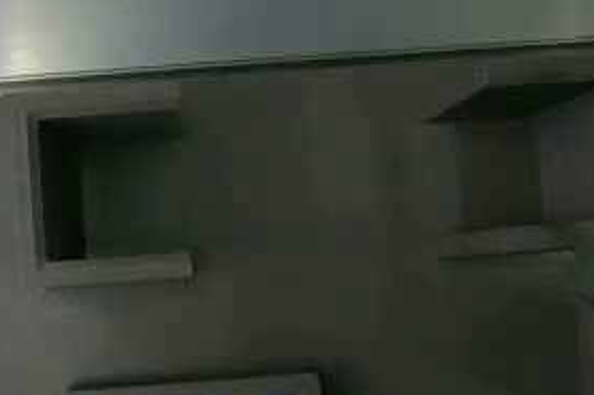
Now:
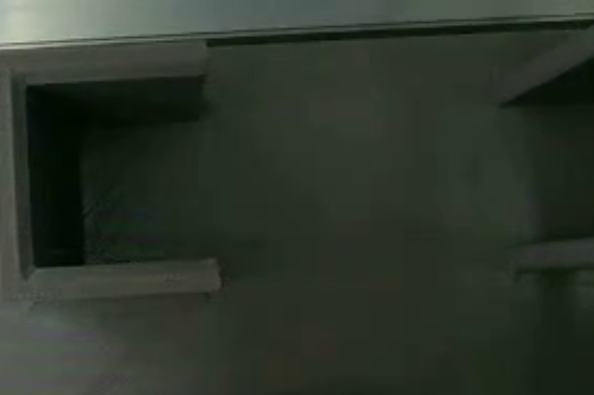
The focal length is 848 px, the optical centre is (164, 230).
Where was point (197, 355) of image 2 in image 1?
[179, 330]
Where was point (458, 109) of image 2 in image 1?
[391, 126]
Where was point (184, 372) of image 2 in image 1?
[169, 344]
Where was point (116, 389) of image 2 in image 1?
[113, 359]
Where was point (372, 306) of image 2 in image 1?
[322, 288]
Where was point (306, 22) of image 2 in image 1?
[266, 54]
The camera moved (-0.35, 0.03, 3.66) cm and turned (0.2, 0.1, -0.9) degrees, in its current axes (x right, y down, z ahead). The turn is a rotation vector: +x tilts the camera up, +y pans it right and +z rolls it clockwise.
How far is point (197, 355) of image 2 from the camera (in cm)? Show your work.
Same point in image 1: (179, 330)
Lens distortion: small
Without the rotation = (179, 330) rotated by (-0.2, -0.1, 0.9) degrees = (176, 333)
Parallax in y = 333 − 355 = -22 px
Pixels from centre = 333 − 230 = 103 px
Depth = (focal length × move down − pixels from centre × move ahead) / parallax = (848 × 0.03 − 103 × 3.66) / (-22) = (25.44 − 376.98) / (-22) = -351.54 / (-22) = 16.0 cm
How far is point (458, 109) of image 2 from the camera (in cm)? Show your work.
Same point in image 1: (391, 126)
Lens distortion: small
Without the rotation = (391, 126) rotated by (-0.2, -0.1, 0.9) degrees = (391, 133)
Parallax in x = 391 − 458 = -67 px
Pixels from centre = 391 − 164 = 227 px
Depth = (focal length × move right − pixels from centre × move ahead) / parallax = (848 × (-0.35) − 227 × 3.66) / (-67) = (-296.8 − 830.82) / (-67) = -1127.62 / (-67) = 16.8 cm
